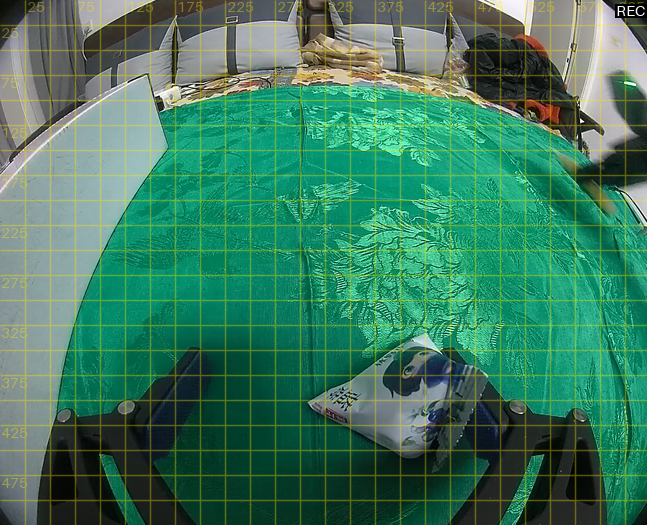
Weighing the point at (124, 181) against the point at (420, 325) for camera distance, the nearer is the point at (420, 325).
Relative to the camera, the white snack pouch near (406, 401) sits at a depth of 0.07 m.
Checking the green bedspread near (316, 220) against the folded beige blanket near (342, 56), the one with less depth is the green bedspread.
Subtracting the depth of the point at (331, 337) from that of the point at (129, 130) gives 0.06 m.
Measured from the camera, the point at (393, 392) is 0.08 m away.
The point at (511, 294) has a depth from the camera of 0.13 m.
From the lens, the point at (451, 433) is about 0.07 m away.
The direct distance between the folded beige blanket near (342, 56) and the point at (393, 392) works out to 1.11 m.
